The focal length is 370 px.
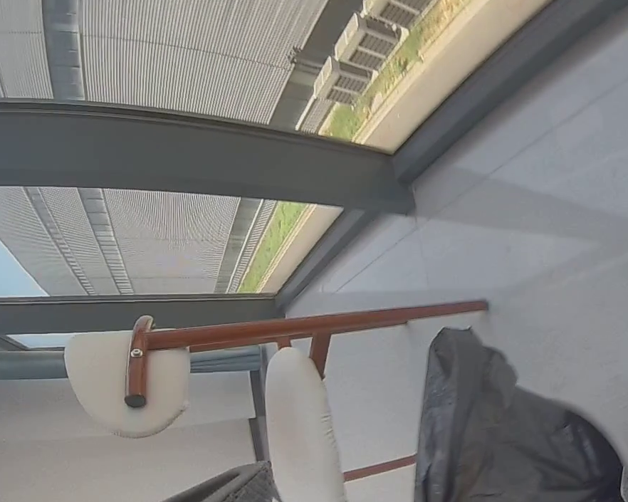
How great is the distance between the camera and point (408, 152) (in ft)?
3.260

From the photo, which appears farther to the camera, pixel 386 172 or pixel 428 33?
pixel 386 172

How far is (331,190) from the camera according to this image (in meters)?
0.965

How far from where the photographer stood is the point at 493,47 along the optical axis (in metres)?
0.691

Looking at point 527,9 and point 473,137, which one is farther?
point 473,137

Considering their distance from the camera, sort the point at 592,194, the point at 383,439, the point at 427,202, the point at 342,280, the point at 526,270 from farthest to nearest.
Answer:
the point at 342,280
the point at 383,439
the point at 427,202
the point at 526,270
the point at 592,194

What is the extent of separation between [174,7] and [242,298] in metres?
1.720

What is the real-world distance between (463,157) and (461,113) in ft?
0.373

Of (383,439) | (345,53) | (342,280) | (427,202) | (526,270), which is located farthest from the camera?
(342,280)

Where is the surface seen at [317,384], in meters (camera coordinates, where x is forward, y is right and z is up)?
(0.602, -0.002, -0.219)

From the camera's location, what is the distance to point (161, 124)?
0.865 meters

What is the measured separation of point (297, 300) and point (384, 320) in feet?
4.635

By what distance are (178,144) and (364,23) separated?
479 mm

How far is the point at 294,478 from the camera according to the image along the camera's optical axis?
60.4 centimetres

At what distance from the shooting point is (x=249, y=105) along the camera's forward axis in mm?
950

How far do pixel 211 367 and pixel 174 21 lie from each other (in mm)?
2460

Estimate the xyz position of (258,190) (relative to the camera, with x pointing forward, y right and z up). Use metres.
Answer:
(0.919, -0.134, 0.142)

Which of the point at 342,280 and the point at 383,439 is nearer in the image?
the point at 383,439

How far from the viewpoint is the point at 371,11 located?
2.256ft

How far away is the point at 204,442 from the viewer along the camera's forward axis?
2.715m

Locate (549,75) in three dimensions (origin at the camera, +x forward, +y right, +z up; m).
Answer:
(0.617, 0.447, 0.378)

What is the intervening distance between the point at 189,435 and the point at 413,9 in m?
2.978

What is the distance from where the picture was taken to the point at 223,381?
2933mm
